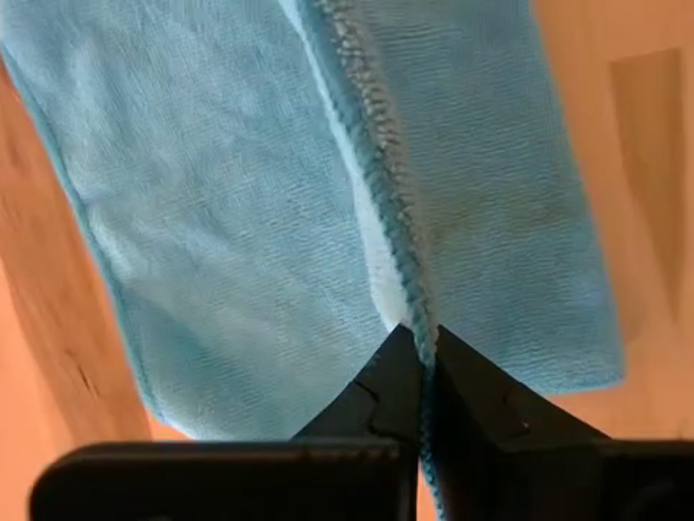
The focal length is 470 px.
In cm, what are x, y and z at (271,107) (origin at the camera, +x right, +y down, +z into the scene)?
(-3.0, -6.1, 18.9)

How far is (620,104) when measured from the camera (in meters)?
0.189

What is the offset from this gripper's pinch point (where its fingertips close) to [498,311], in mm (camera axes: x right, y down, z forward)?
(45, 2, 83)

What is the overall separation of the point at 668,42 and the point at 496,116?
0.265ft

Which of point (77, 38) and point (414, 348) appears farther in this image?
point (77, 38)

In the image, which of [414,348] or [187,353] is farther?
[187,353]

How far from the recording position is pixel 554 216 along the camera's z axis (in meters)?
0.188

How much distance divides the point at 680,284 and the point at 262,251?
0.183 meters

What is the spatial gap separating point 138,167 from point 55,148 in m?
0.035

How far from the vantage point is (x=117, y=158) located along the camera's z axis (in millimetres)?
198

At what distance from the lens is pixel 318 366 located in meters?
0.201

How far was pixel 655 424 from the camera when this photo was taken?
20.1cm

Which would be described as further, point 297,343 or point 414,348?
point 297,343

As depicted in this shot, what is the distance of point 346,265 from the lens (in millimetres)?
192

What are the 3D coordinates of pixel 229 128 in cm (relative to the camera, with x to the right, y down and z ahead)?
(-4.7, -5.3, 19.3)

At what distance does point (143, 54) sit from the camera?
19.3cm

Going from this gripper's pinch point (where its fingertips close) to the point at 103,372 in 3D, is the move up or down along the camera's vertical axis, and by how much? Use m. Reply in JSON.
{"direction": "down", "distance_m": 0.030}

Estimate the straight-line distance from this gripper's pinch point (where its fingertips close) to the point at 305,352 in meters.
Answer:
0.102

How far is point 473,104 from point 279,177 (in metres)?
0.084

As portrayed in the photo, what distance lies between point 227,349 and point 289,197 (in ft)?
0.232

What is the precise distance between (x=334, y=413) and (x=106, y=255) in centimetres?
17.1

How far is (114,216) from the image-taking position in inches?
7.89

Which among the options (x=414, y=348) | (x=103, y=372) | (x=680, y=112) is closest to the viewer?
(x=414, y=348)

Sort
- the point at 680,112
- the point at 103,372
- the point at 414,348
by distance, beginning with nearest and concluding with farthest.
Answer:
the point at 414,348, the point at 680,112, the point at 103,372

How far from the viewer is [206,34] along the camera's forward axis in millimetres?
189

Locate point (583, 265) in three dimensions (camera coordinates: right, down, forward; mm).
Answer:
(99, 2, 188)

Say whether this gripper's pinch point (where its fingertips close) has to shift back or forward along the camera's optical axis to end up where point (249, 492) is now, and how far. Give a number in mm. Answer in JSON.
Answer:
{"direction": "back", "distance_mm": 72}
